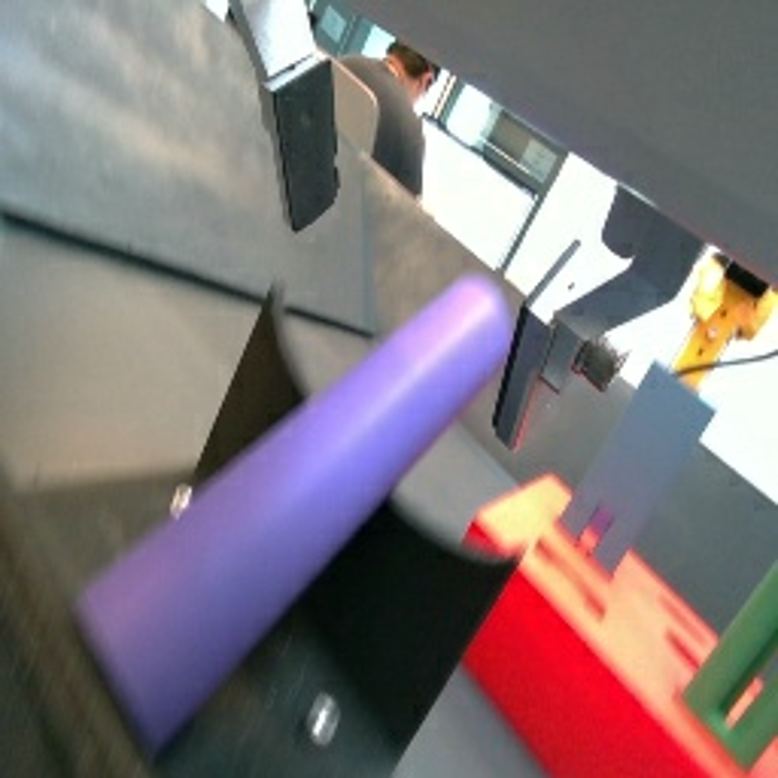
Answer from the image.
Which direction, left or right, would you tug the purple peg to get it farther from the middle of the image?
left

To get the purple peg centred in the shot as soon as possible, should the camera turn right or left?
left

